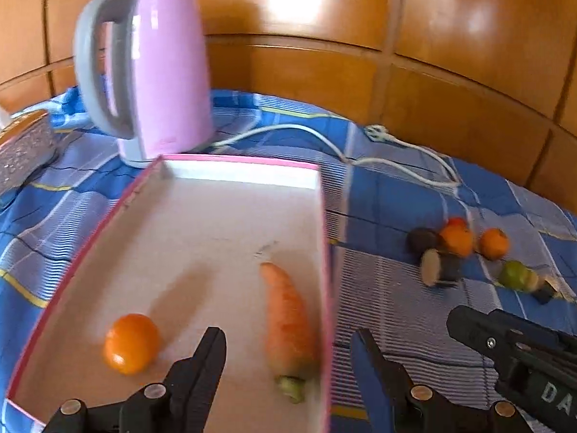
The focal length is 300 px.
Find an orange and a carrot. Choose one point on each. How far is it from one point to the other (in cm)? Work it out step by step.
Orange: at (131, 343), depth: about 15.1 cm
Carrot: at (288, 325), depth: about 16.8 cm
Difference across the image: about 9.2 cm
Depth difference = 16.8 - 15.1 = 1.7 cm
Total distance = sqrt(difference across the image^2 + depth difference^2) = sqrt(9.2^2 + 1.7^2) = 9.4 cm
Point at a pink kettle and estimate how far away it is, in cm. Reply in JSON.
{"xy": [154, 74], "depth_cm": 26.7}
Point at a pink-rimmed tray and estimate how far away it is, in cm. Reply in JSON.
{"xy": [324, 258], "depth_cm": 20.9}
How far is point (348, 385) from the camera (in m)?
0.173
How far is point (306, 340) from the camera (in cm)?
16.3
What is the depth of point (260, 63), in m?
0.438
